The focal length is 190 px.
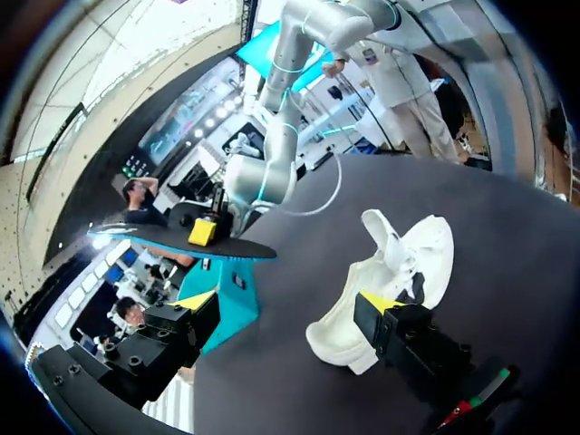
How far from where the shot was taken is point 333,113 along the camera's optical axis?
197.2cm

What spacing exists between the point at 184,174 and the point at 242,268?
18.904ft

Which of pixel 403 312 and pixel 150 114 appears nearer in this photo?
pixel 403 312

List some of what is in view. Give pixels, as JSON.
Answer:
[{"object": "white lace-up sneaker", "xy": [404, 259]}]

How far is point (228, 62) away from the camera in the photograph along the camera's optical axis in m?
4.313

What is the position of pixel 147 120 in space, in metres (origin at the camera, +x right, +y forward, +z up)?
(-4.224, 3.988, 3.022)

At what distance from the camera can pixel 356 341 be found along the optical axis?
19.3 cm

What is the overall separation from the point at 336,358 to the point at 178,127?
6414 mm

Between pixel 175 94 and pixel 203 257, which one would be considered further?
pixel 175 94

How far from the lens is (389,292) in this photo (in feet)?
0.624

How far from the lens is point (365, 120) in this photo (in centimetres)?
182.8

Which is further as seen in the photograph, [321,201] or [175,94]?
[175,94]

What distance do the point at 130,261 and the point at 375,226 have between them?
670.3 centimetres

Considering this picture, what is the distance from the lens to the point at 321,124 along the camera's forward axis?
6.553 ft

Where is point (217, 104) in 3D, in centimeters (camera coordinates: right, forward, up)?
(-216.4, 482.7, 360.7)

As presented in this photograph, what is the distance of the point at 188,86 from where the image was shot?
4.260m

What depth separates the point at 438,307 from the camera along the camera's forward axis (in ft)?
0.655

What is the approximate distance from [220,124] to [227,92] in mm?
1089
